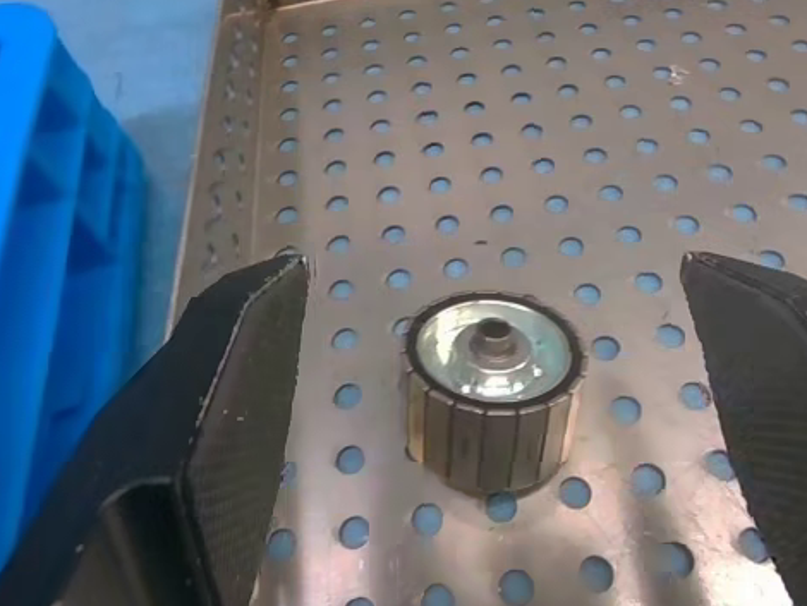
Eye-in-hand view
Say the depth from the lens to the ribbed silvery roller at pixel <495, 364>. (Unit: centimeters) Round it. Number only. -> 13
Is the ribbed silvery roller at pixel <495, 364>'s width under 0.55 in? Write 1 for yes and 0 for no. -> 0
